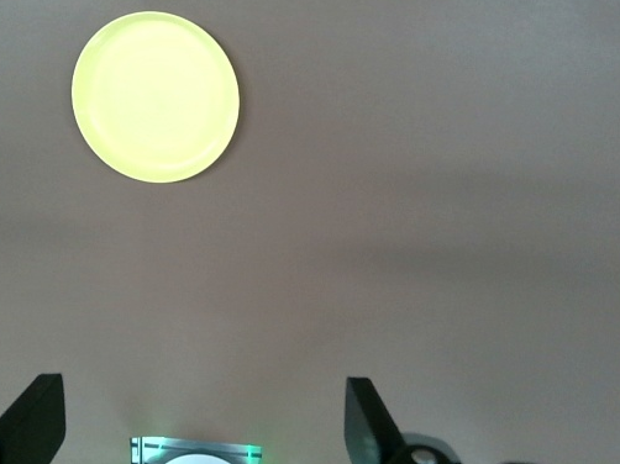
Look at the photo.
Question: I'd like to know the width of the yellow plate at pixel x=155, y=87. Use inches. Round it. Use a full sentence.
Answer: The true width of the yellow plate at pixel x=155, y=87 is 7 inches.

